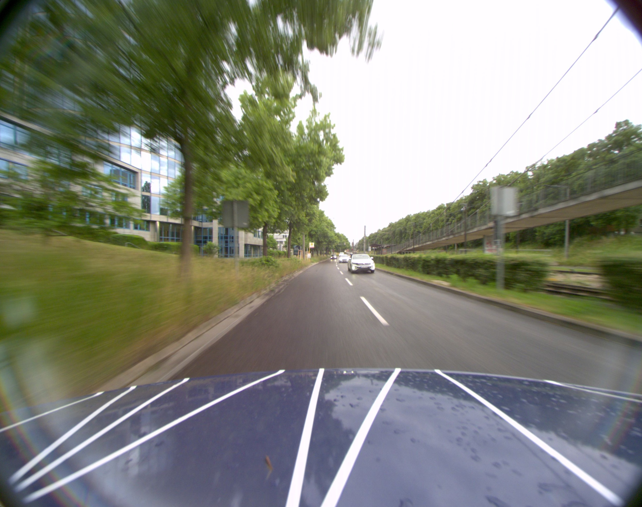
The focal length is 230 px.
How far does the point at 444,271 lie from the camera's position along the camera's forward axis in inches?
501

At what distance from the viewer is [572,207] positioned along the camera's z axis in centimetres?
1222

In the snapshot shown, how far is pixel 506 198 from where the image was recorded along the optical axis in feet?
23.1

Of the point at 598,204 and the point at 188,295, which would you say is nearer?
the point at 188,295

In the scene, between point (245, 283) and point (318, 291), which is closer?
point (245, 283)

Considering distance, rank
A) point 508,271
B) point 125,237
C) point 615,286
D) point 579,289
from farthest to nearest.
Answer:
point 125,237, point 579,289, point 508,271, point 615,286

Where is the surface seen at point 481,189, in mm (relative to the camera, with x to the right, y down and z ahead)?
(39294, -16381, 55602)

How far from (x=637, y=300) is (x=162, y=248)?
33.2m

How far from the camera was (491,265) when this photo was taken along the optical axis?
911 centimetres

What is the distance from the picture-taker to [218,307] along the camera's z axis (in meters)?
4.94

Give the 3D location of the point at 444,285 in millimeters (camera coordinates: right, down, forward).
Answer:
(5266, 1254, 9692)

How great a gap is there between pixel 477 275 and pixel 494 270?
31.1 inches

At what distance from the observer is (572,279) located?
12.1m

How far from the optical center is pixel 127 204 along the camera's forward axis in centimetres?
1092

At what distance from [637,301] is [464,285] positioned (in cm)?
477

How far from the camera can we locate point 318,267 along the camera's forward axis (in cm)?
2589

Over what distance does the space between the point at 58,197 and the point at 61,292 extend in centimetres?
986

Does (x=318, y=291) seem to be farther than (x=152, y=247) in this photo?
No

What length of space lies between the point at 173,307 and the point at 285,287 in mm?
7100

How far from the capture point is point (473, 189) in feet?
195

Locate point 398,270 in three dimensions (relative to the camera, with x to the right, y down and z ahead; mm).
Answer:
(5423, 1055, 16086)

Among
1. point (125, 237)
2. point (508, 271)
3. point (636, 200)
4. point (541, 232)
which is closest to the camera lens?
point (508, 271)

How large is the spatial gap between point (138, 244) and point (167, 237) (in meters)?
19.5
